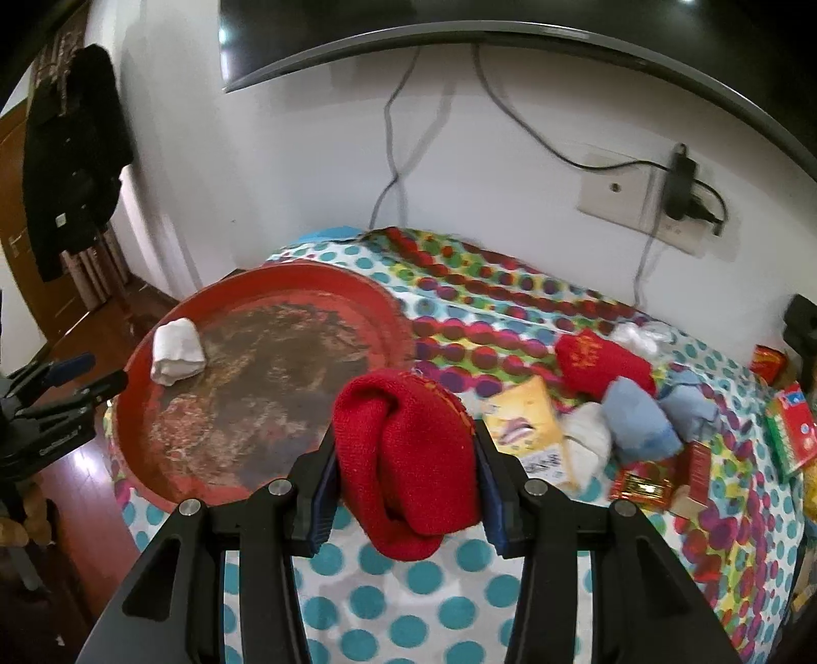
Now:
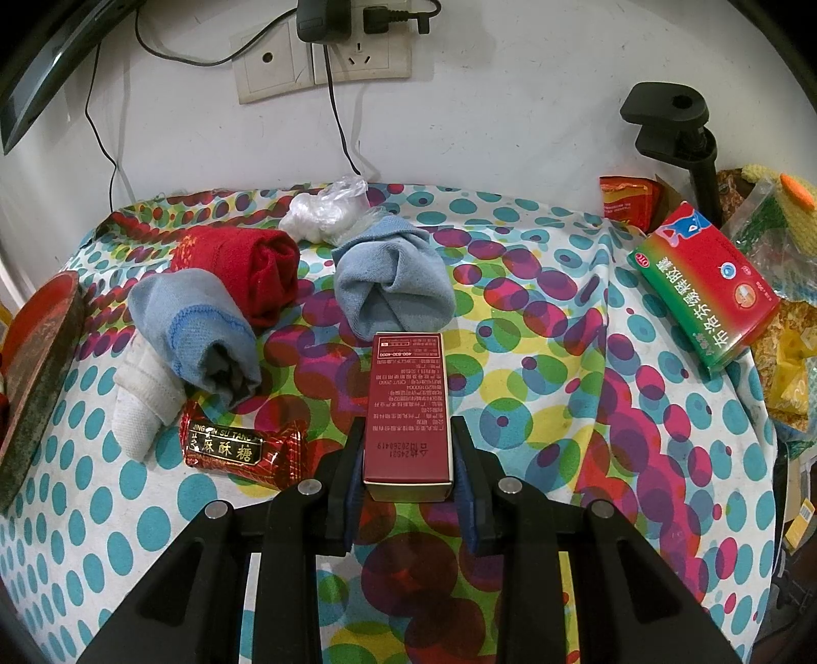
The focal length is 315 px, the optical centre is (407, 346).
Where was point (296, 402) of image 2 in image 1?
[653, 467]
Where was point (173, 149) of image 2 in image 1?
[485, 203]
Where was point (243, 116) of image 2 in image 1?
[574, 219]
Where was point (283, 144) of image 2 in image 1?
[595, 256]
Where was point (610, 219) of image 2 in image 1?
[754, 373]
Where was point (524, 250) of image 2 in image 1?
[721, 395]
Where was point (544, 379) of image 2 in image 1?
[729, 470]
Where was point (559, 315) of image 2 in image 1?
[734, 439]
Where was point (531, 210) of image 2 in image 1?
[719, 361]
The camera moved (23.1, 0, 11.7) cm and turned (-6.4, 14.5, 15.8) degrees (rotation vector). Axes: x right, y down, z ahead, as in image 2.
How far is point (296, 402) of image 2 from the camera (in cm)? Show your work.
In image 1: (653, 467)
Lens distortion: too large to triangulate
Depth ~ 14.1 cm
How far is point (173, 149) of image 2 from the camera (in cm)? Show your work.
In image 1: (485, 203)
Lens distortion: too large to triangulate
Depth ~ 24.1 cm
